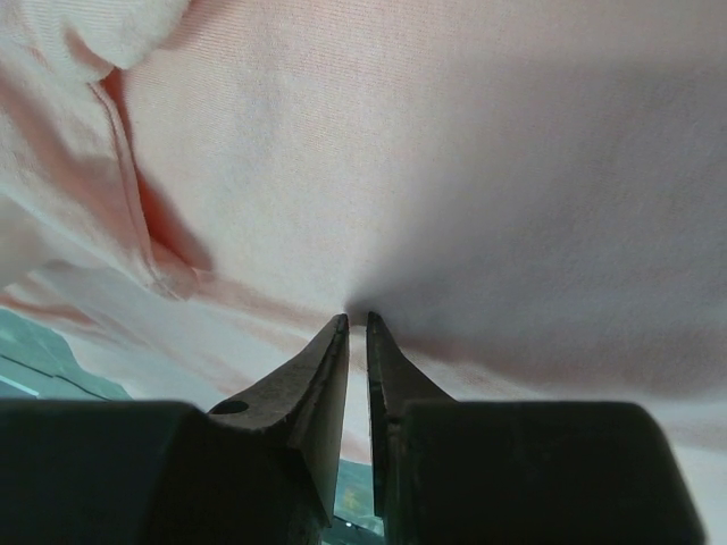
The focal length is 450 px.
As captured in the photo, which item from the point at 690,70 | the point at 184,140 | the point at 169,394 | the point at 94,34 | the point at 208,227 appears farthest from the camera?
the point at 169,394

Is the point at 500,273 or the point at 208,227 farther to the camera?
the point at 208,227

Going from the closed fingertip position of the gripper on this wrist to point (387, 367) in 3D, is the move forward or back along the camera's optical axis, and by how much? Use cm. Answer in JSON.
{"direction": "back", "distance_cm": 5.0}

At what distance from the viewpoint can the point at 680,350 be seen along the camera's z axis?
0.348ft

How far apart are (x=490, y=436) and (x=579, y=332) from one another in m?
0.094

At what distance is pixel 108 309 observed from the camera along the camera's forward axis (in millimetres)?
238

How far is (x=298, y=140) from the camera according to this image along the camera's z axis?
0.106 m

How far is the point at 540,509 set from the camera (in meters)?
0.029

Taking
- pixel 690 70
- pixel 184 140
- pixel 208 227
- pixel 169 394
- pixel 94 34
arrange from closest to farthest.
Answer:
pixel 690 70
pixel 94 34
pixel 184 140
pixel 208 227
pixel 169 394

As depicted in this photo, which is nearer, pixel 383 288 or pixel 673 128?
pixel 673 128

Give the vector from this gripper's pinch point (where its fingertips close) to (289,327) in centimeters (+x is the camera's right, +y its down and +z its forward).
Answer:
(-2.7, 0.4, 2.4)

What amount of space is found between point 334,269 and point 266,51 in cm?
6.4

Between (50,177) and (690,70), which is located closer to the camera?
(690,70)

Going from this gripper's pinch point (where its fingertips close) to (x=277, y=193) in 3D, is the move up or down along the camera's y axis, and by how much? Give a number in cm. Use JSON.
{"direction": "up", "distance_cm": 3.9}

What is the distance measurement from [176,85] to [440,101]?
6.5 cm

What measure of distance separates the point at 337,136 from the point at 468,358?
8.1 cm

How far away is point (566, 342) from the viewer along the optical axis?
119 mm

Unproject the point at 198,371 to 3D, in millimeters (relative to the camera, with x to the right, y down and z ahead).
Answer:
(-100, 58, 254)

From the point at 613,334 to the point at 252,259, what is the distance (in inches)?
4.34

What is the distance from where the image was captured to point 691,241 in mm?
86

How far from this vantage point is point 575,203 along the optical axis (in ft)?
0.295

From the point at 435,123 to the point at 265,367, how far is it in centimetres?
15.6

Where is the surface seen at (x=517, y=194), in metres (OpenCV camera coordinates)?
(0.030, -0.016, 0.094)

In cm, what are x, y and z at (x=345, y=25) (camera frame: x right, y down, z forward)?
(-0.5, -4.5, 8.2)

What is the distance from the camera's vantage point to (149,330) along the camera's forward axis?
23.7 centimetres

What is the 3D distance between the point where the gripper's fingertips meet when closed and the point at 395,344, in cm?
3.7

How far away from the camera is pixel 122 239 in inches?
5.68
